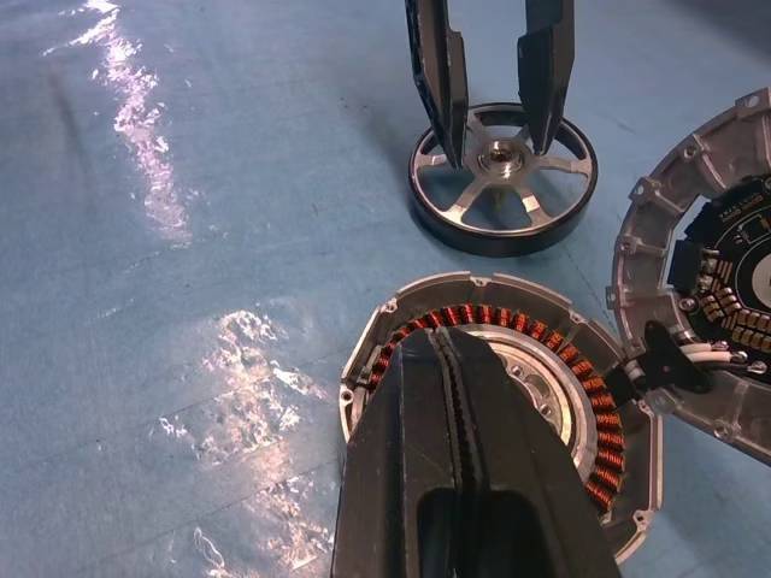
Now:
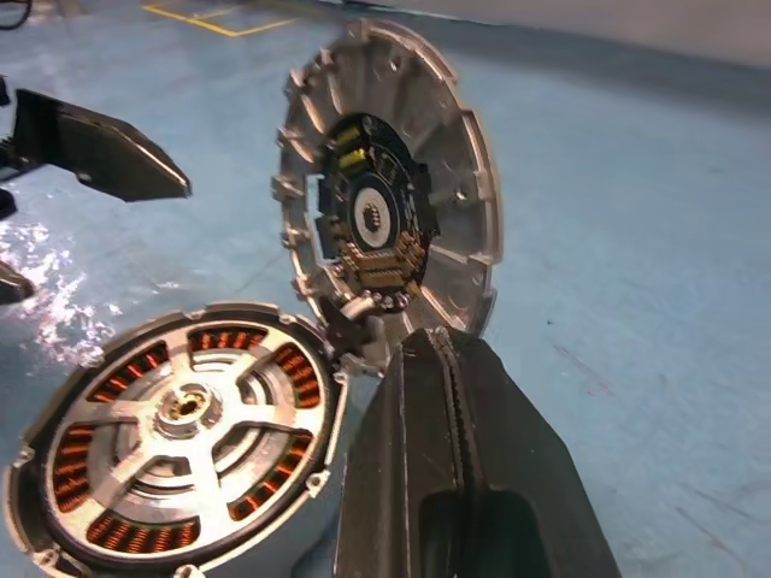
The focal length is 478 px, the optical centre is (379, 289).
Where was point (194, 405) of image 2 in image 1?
hidden
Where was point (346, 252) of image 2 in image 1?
[713, 292]
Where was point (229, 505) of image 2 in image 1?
hidden
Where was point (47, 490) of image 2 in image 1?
hidden
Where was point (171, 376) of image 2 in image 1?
hidden
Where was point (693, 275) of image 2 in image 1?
out of view
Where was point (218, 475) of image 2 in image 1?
hidden
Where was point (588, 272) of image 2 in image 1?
out of view
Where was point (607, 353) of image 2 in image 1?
out of view
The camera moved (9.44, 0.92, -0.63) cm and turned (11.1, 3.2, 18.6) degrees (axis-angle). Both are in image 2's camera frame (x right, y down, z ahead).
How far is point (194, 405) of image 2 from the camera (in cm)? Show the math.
Match in image 1: hidden, so can't triangulate
Depth by eye ≈ 14.2 cm
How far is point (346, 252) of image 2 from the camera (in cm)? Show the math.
Match in image 1: (713, 292)
Lens distortion: small
Corrected for the turn = (713, 292) rotated by (-11.1, -3.2, -18.6) degrees = (674, 283)
Disparity in x = 674 - 346 = 328 px
Pixels from centre = 674 - 379 = 295 px
Depth = (focal length * move right - pixels from centre * move ahead) / disparity = (478 * 9.44 - 295 * (-0.63)) / 328 = (4512.32 - (-185.85)) / 328 = 4698.17 / 328 = 14.3 cm
